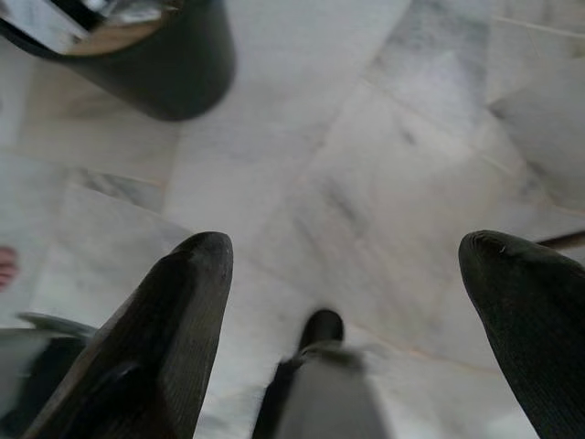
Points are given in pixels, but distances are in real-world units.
What is the distance between the spot at pixel (529, 294) and the spot at pixel (16, 33), measured point to point? Reply in plain English.
Somewhere around 56.3 centimetres.
distance camera the spot at pixel (16, 33)
Reply in plain English.
Around 43.4 centimetres.
How far back from the lens is the spot at pixel (309, 71)? Reply in plain English.
About 68.1 centimetres.
Depth to the spot at pixel (460, 58), please. Reply in plain English.
I'd estimate 66.3 centimetres.
Guess how far the spot at pixel (165, 18) is from the lens. Reply in plain English.
51.8 centimetres from the camera.
Which is closest to the camera between the spot at pixel (505, 203) and the spot at pixel (567, 316)? Reply in plain English.
The nearer one is the spot at pixel (567, 316).
How far is the spot at pixel (505, 203) away from the spot at pixel (165, 18)? Reply in plain English.
Estimated: 62.8 centimetres.
